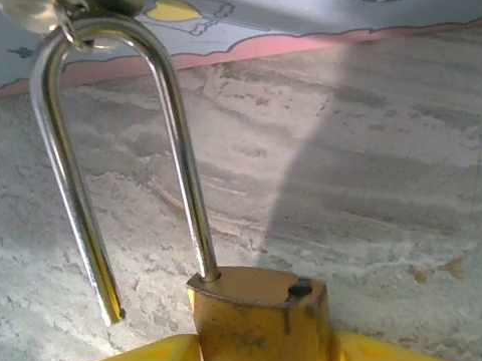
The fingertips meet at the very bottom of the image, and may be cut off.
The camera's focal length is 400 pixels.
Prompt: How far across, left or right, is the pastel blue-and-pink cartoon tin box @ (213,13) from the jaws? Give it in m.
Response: 0.009 m to the left.

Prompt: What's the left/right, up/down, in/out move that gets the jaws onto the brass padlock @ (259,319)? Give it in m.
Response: 0.001 m to the left, 0.017 m up, 0.007 m back.

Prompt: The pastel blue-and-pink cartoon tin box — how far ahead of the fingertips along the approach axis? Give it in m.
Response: Around 0.012 m.

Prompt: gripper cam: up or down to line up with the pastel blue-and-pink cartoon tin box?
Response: Up.

